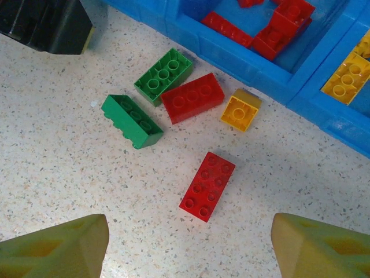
To be level with the red brick at (207, 186), the gripper must still advance 114 mm.
